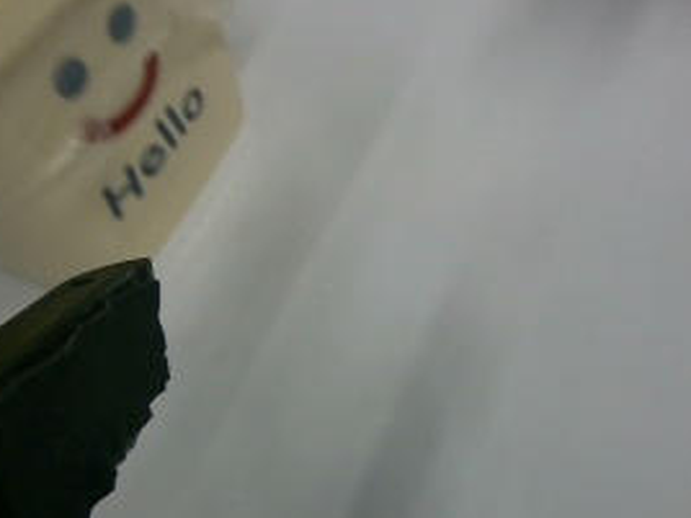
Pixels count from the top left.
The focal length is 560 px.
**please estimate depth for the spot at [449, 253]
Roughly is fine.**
11 inches

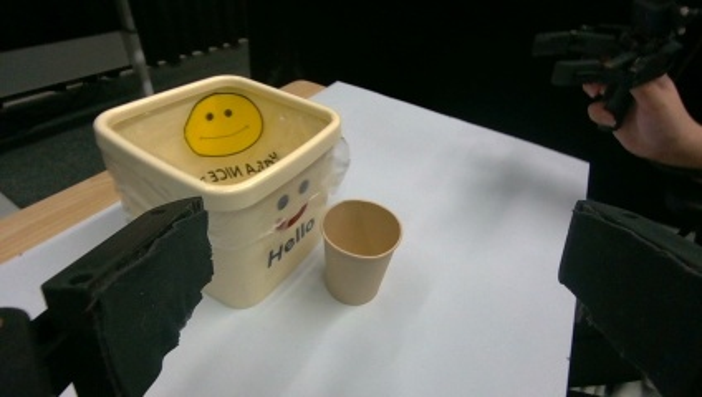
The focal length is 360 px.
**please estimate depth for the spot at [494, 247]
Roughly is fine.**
17 inches

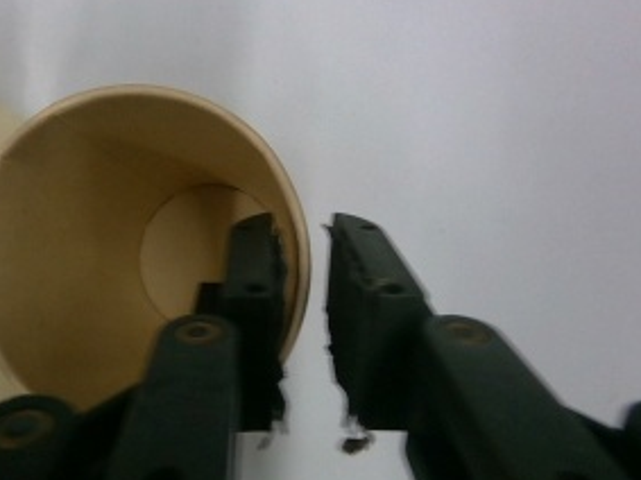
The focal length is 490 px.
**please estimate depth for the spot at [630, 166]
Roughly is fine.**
7 inches

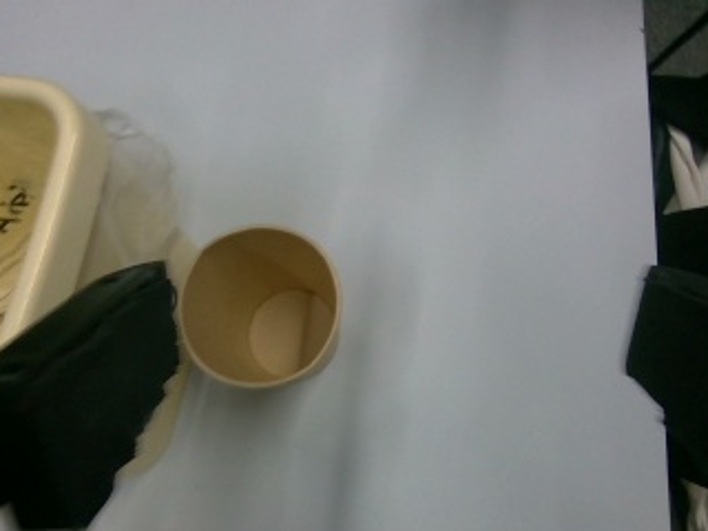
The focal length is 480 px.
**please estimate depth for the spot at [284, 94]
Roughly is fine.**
13 inches

